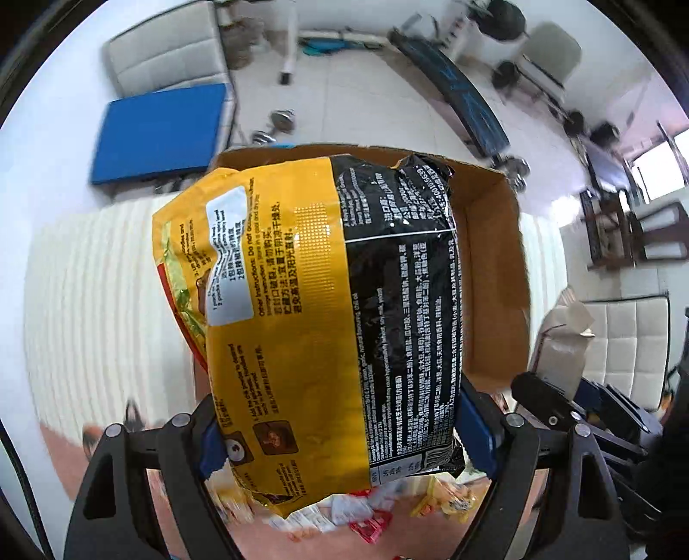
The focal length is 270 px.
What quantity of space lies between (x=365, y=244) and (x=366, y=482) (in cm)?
9.1

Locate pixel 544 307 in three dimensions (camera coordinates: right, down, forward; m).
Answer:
(0.331, 0.028, 0.351)

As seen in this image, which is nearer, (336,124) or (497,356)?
(497,356)

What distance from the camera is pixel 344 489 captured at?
0.278 ft

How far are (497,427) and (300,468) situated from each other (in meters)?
0.07

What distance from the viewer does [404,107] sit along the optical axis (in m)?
1.17

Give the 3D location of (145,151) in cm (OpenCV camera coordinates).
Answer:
(-53.5, -37.3, 47.4)

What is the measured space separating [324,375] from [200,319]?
45 mm

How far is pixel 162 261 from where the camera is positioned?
3.01 inches

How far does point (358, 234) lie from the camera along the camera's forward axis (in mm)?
71

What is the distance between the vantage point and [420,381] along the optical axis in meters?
0.08

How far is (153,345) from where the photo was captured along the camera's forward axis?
27.7 centimetres

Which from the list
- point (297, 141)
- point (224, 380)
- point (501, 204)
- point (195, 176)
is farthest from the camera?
point (297, 141)

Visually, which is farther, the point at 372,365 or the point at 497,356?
the point at 497,356

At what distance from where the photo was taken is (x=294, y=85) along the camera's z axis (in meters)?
1.11

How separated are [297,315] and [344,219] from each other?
30mm

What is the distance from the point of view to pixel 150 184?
22.05 inches

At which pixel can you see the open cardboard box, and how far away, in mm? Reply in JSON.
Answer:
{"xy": [495, 276], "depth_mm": 323}
